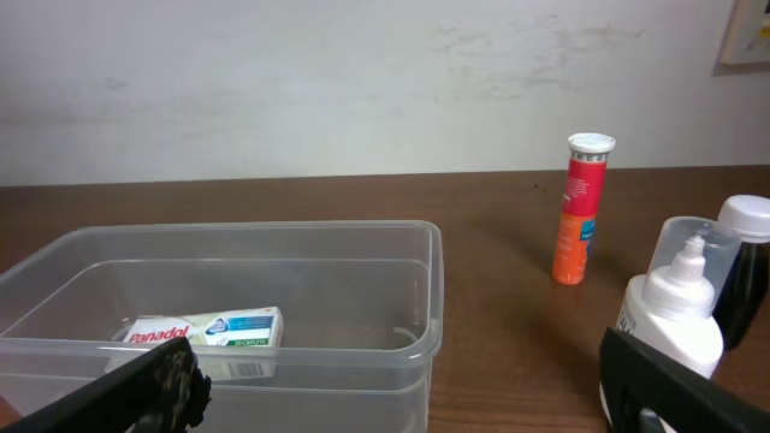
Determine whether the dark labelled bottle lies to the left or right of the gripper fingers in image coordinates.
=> Right.
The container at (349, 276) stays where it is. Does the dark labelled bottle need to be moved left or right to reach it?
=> Left.
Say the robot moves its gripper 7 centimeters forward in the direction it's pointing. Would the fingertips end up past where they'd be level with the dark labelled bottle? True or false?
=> False.
